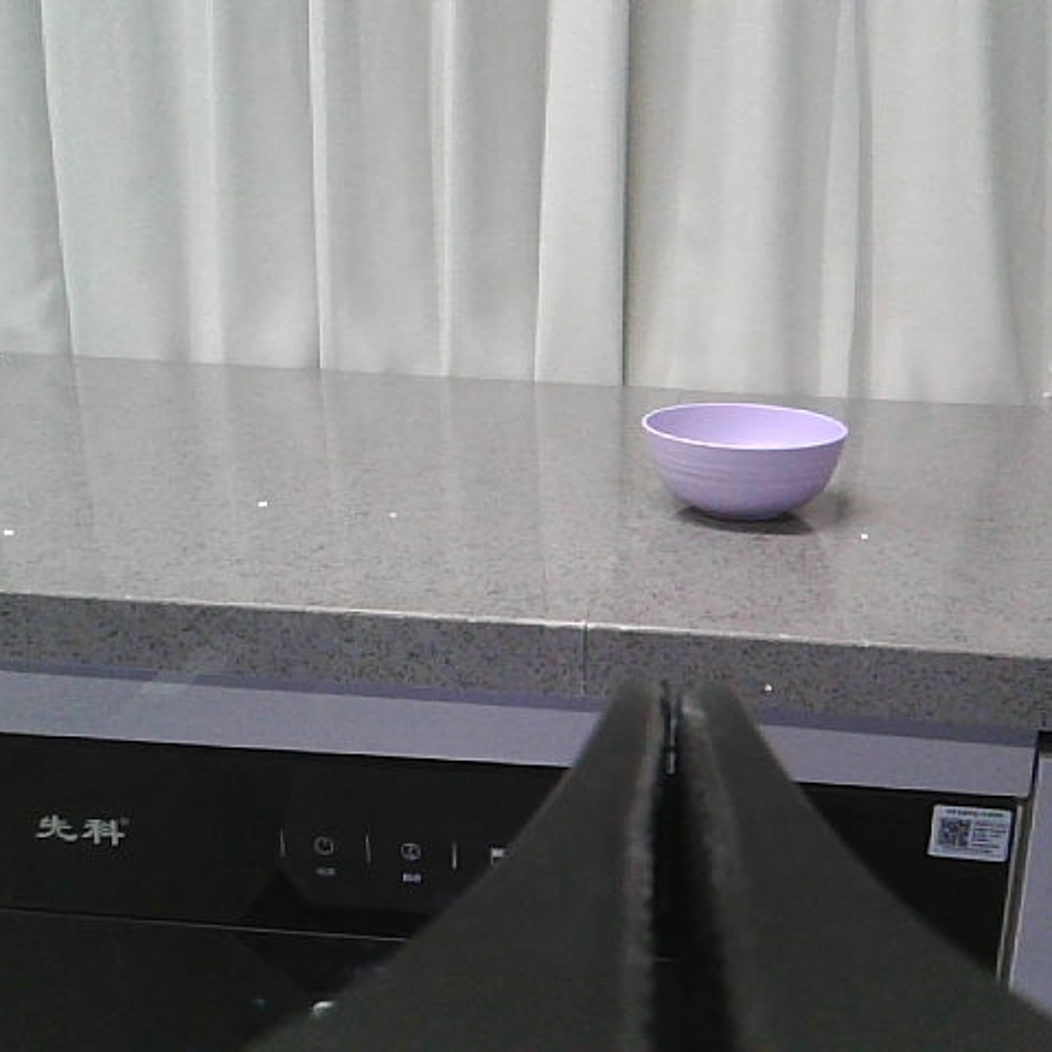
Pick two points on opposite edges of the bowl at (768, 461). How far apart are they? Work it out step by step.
Actual size ~ 11.3 cm
Edges: (654, 461), (836, 461)
Apparent size = 836 - 654 = 182 px
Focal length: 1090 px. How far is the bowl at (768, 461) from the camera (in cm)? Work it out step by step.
Distance = focal length * actual size / apparent size = 1090 * 11.3 / 182 = 67.7 cm
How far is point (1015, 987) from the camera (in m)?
0.589
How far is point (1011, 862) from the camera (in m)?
0.571
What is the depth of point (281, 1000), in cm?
62.6
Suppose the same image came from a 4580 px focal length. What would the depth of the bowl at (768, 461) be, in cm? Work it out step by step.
Distance = focal length * actual size / apparent size = 4580 * 11.3 / 182 = 284.4 cm
